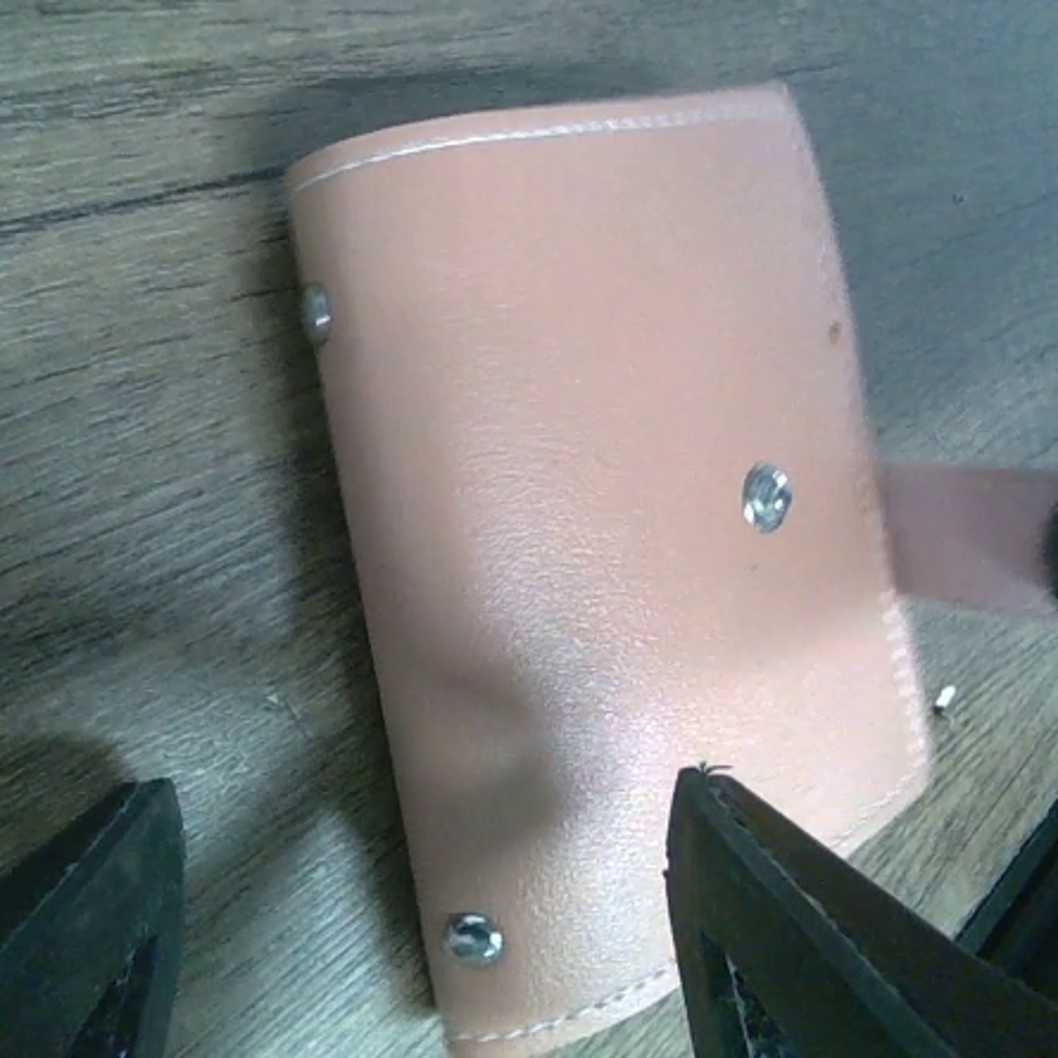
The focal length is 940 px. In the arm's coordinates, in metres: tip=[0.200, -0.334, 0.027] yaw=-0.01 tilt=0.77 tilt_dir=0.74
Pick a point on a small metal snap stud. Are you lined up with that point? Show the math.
Small metal snap stud: pixel (769, 488)
Spot straight below the gripper: (333, 797)
Offset right in the image ≈ 0.055 m
Offset up in the image ≈ 0.038 m
Image right, in the arm's axes = (cos(yaw), sin(yaw)) = (cos(-0.01), sin(-0.01)) = (1.000, -0.010)
Image up, in the arm's axes = (-sin(yaw), cos(yaw)) = (0.010, 1.000)
Move = offset right × image right + offset up × image up = 0.055 × (1.000, -0.010) + 0.038 × (0.010, 1.000) = (0.055, 0.037) m
Target = tip + move = (0.200, -0.334) + (0.055, 0.037) = (0.255, -0.297) m
Length of the move = √(0.055² + 0.037²) = 0.066 m
Lined up (within 0.02 m)? 0.066 ≥ 0.02, so no
